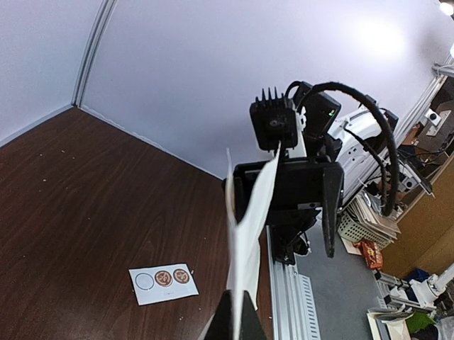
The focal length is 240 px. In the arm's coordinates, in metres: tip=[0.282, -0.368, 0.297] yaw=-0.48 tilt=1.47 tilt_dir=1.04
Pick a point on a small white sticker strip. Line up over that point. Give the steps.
Small white sticker strip: pixel (161, 283)
Where the gripper would land: below the picture
Error right in the picture ≈ 0.002 m
Error up in the picture ≈ 0.171 m
Picture right, in the arm's axes = (cos(yaw), sin(yaw)) = (cos(-0.48), sin(-0.48)) = (0.887, -0.462)
Picture up, in the arm's axes = (-sin(yaw), cos(yaw)) = (0.462, 0.887)
Move = error right × picture right + error up × picture up = 0.002 × (0.887, -0.462) + 0.171 × (0.462, 0.887) = (0.081, 0.151) m
New position = tip + move = (0.282, -0.368) + (0.081, 0.151) = (0.363, -0.217) m
Distance to move = √(0.081² + 0.151²) = 0.171 m
Lined up already (within 0.02 m)? 0.171 ≥ 0.02, so no
